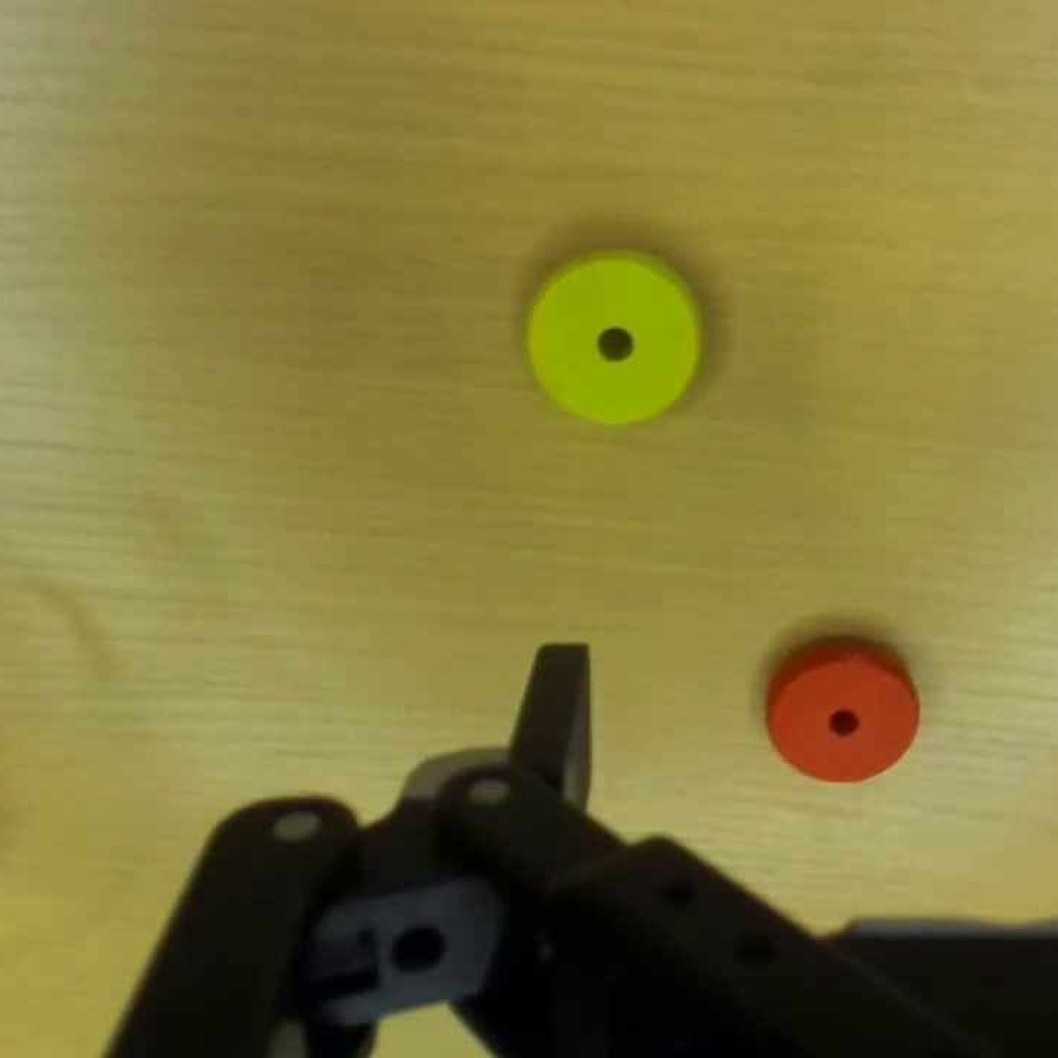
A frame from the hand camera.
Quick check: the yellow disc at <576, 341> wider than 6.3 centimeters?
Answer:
No.
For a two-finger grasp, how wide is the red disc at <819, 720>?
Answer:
Approximately 4 centimeters.
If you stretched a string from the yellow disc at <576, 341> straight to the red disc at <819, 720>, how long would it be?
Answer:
Approximately 11 centimeters.
